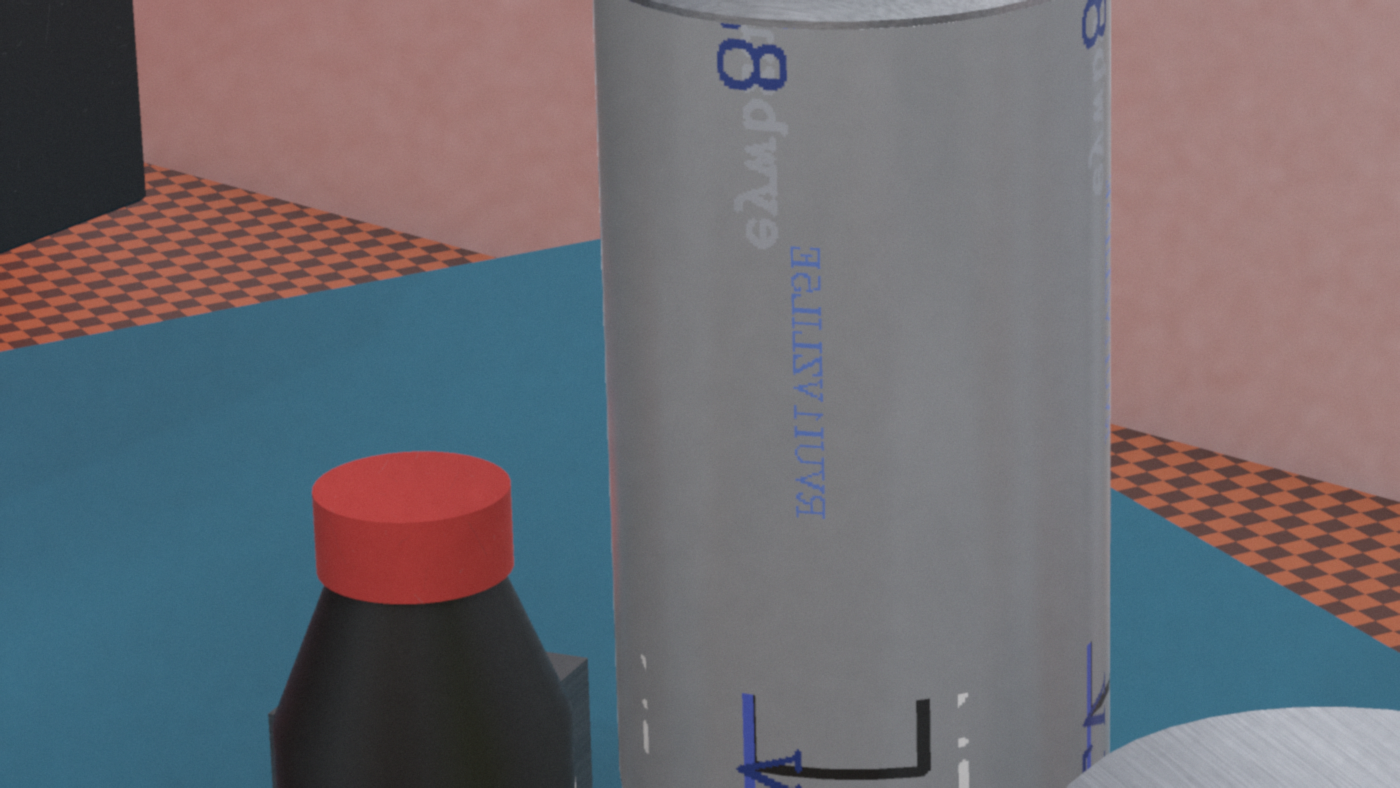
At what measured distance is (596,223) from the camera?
4140 mm

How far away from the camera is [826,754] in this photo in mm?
636

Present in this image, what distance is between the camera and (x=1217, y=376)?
12.237ft

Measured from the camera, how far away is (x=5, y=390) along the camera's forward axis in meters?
1.163

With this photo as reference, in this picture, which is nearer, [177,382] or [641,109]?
[641,109]

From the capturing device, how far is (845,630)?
630 mm

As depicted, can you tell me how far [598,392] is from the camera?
115.0 cm

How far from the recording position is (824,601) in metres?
0.629

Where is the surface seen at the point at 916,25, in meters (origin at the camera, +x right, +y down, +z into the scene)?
(0.026, -0.045, 0.604)

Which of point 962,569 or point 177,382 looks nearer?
point 962,569

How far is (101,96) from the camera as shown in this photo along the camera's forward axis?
1.005 m

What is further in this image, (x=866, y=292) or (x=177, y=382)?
(x=177, y=382)

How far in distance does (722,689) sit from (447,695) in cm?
11.3

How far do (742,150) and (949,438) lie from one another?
1.79 inches

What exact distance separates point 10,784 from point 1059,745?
355 mm

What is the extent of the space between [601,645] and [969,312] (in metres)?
0.399

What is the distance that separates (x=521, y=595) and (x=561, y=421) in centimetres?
10.4

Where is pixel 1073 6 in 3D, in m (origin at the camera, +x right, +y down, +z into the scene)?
(0.046, -0.048, 0.616)

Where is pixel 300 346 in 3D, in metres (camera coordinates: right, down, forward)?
(-0.095, -0.011, 1.186)

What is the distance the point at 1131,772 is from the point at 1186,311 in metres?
3.168

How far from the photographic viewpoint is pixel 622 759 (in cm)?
66.5
